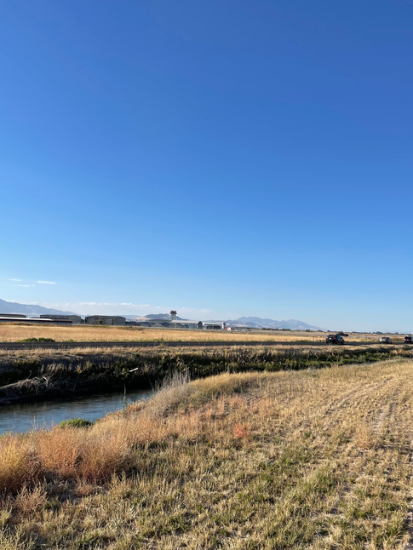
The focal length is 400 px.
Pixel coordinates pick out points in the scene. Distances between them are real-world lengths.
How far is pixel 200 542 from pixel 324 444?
19.7 ft

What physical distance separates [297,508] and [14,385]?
21255 mm

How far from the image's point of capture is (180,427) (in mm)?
12232

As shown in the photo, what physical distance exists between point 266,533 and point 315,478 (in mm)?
2567

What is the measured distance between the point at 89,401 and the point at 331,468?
1778cm

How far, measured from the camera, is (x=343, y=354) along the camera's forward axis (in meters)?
51.4

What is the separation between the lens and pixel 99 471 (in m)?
8.44

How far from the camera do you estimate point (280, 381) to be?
2423cm

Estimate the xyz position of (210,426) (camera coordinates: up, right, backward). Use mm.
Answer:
(-4749, 136, -12626)

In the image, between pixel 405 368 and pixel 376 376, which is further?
pixel 405 368

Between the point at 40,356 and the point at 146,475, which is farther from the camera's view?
the point at 40,356

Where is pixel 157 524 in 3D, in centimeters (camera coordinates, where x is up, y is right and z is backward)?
(-394, -78, -642)

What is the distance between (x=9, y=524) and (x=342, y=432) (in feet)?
29.9

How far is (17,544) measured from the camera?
5.68 metres

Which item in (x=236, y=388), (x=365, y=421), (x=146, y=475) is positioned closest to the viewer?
(x=146, y=475)

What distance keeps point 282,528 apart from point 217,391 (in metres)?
13.9

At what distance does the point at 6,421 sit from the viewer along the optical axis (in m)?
18.2

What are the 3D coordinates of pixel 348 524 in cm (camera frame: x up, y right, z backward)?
(-403, 230, -655)

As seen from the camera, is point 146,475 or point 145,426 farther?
point 145,426

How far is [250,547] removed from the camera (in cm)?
581

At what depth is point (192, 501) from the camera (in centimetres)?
734

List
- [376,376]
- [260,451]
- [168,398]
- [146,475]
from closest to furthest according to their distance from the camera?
[146,475]
[260,451]
[168,398]
[376,376]

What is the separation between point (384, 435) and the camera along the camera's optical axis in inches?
466
